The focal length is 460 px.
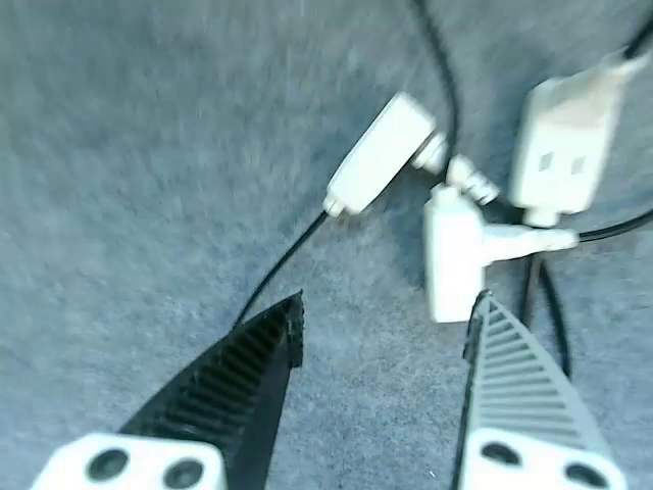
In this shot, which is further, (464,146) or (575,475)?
(464,146)

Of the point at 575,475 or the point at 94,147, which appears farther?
the point at 94,147

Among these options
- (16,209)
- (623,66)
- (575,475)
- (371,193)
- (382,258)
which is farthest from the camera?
(16,209)

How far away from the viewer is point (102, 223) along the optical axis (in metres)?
0.26

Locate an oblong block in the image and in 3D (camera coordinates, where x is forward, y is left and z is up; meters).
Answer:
(452, 254), at (0.189, -0.052, -0.003)

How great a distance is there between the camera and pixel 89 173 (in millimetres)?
260

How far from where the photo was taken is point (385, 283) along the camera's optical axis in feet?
0.77

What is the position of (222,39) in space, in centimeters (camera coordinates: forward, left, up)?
(22.9, 5.0, 10.3)

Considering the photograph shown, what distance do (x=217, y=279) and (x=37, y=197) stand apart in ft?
0.39

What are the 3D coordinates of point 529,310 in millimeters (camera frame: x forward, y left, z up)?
(218, -96, -30)

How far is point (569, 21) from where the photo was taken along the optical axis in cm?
19.8

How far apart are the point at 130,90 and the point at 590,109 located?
21.7cm

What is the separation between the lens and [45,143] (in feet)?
0.86

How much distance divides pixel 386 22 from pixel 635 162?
0.415 feet

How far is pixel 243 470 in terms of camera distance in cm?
8.5

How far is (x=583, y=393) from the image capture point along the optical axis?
225 mm

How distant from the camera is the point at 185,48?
23.4cm

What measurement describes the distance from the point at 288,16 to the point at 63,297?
207mm
